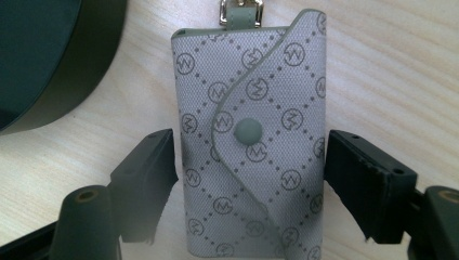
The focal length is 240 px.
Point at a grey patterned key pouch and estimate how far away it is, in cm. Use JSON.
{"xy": [254, 141], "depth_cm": 9.1}
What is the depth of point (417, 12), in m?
0.105
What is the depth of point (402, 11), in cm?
10.5
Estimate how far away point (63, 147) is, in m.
0.125
